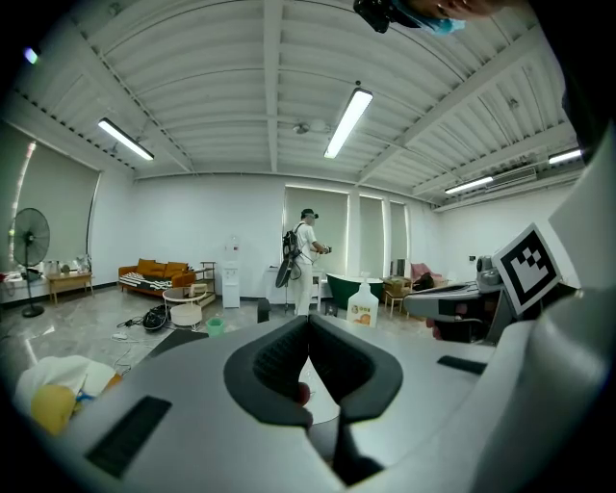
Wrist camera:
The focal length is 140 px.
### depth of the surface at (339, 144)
About 1.91 meters.

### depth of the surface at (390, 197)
About 3.94 meters.

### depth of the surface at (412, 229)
About 3.99 meters.

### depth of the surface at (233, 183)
About 3.11 meters.

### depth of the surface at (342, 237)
About 3.66 meters.

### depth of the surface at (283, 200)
About 3.36 meters.

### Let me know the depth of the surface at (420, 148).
About 2.06 meters.

